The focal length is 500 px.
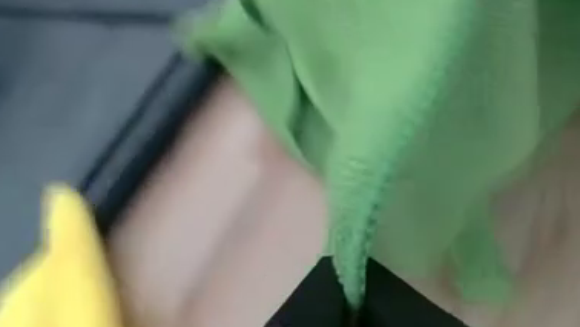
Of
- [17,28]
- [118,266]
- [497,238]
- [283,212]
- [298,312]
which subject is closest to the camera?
[298,312]

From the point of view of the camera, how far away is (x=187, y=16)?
7.722 feet

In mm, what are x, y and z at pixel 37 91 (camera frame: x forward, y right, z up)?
(2567, -1288, 366)

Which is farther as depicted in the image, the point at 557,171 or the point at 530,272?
the point at 557,171

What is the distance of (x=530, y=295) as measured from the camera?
0.744ft

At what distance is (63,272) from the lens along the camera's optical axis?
0.324m

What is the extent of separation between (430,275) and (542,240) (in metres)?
0.057

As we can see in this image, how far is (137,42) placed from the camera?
2.417 m

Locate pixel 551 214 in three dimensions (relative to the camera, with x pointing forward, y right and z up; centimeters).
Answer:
(24.5, 13.1, -2.5)

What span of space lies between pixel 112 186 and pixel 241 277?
140 millimetres

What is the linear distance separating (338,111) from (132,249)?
175mm

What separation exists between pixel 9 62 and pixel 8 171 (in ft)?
3.200

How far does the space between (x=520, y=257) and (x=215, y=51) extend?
0.920 feet

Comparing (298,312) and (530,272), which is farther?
(530,272)

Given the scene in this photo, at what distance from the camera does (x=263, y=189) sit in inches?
13.22

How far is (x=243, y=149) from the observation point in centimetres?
36.7

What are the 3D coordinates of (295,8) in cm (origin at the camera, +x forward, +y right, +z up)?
(39.9, 0.4, 12.2)

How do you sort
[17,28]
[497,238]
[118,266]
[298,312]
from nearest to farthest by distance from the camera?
[298,312], [497,238], [118,266], [17,28]

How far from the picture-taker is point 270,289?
288mm

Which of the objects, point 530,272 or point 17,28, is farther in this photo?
point 17,28

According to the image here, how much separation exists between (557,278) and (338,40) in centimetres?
22.5

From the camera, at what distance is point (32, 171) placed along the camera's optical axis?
2.158m

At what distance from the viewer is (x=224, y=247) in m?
0.320
